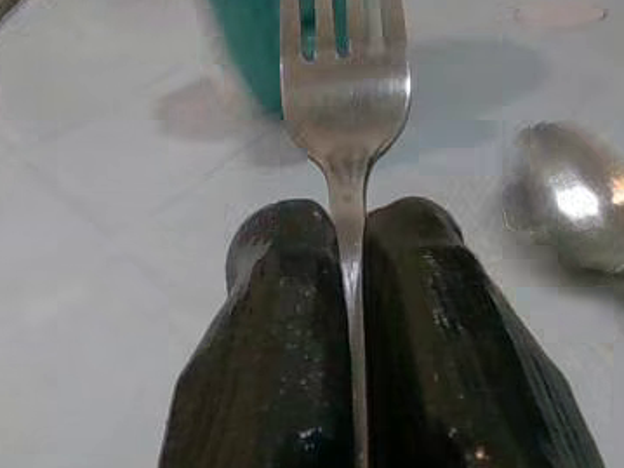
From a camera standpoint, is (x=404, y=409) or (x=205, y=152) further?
(x=205, y=152)

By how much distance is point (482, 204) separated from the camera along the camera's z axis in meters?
0.244

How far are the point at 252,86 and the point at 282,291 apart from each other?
9.06 inches

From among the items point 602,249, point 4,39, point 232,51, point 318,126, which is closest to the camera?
point 318,126

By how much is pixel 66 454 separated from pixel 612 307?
0.489 feet

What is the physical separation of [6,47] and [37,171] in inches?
7.84

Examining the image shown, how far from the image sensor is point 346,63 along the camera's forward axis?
12.1 centimetres

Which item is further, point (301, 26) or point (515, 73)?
point (515, 73)

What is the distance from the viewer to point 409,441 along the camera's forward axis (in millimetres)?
63

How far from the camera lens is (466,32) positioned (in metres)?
0.374

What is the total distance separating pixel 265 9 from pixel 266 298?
0.214 meters

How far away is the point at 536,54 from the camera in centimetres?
34.0

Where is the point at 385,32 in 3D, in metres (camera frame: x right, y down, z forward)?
(0.013, -0.036, 0.124)

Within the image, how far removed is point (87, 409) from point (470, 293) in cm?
14.9

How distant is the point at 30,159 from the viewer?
0.319 meters

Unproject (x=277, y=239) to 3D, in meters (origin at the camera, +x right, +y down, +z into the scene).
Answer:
(-0.004, 0.000, 0.088)

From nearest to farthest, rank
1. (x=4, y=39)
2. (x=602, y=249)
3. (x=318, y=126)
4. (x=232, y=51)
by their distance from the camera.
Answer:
(x=318, y=126), (x=602, y=249), (x=232, y=51), (x=4, y=39)

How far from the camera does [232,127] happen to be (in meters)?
0.317

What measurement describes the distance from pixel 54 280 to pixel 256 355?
0.637 feet

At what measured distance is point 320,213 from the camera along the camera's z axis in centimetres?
10.0

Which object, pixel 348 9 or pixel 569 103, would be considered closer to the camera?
pixel 348 9

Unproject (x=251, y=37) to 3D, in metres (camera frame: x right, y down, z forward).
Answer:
(-0.024, -0.078, 0.275)

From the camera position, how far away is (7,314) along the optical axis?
0.749 feet
